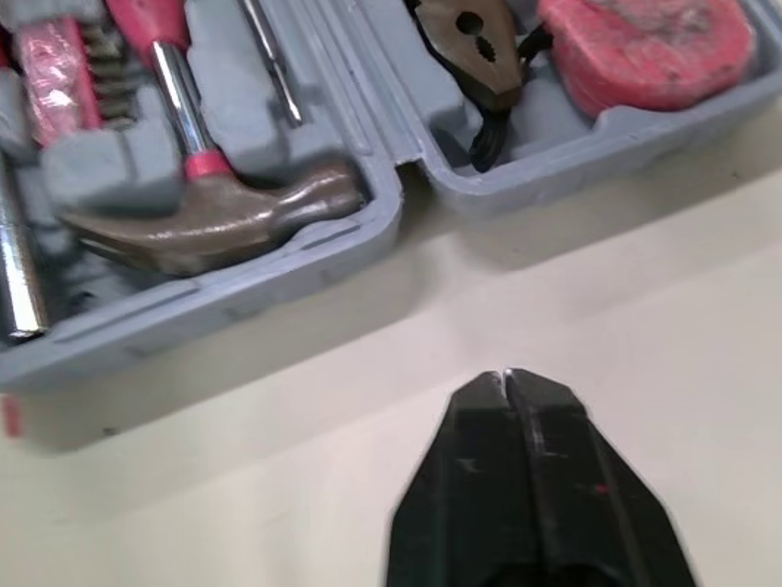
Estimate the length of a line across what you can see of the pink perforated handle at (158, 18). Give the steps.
Real span ≈ 2.0 cm
Edges: (117, 25), (184, 14)
Apparent span = √((184 − 117)² + (25 − 14)²) = 68 px
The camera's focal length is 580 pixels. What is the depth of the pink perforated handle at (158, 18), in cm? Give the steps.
Distance = focal length × real span ÷ apparent span = 580 × 2.0 ÷ 68 = 17.1 cm
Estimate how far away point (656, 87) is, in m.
0.153
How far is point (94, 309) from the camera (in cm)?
14.8
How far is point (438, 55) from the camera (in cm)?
16.7
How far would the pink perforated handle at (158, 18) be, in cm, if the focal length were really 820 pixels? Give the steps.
Distance = focal length × real span ÷ apparent span = 820 × 2.0 ÷ 68 = 24.1 cm
